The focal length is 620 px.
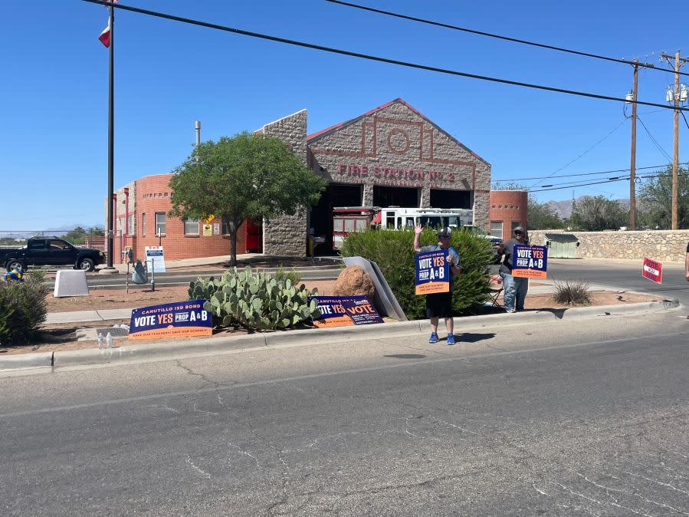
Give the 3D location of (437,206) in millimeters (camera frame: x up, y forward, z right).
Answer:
(3660, 43844, 6560)

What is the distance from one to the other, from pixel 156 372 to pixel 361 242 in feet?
20.2

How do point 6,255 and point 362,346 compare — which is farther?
point 6,255

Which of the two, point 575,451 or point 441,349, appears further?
point 441,349

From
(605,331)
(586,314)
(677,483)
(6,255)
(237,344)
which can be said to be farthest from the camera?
(6,255)

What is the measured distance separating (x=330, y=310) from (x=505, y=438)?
5.94m

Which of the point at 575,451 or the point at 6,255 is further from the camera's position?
the point at 6,255

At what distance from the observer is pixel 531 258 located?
1232 cm

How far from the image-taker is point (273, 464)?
4.66 m

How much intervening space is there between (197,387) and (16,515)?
10.5 ft

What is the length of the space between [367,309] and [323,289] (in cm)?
492

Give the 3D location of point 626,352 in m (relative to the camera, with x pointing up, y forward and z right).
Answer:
(-1.39, 9.19, 4.18)

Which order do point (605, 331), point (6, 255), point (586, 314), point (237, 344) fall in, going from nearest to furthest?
point (237, 344) → point (605, 331) → point (586, 314) → point (6, 255)

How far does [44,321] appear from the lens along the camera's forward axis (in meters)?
10.4

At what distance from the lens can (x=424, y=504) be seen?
3.99 meters

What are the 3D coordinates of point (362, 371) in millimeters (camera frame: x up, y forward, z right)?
(-1436, 7871, 234)

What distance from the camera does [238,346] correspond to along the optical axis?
929 centimetres

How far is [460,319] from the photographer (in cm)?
1155

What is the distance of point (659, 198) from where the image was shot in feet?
174

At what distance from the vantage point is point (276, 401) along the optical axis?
645 cm

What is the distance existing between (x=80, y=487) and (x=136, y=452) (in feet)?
2.25

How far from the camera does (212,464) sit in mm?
4664

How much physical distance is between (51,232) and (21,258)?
64.5 ft
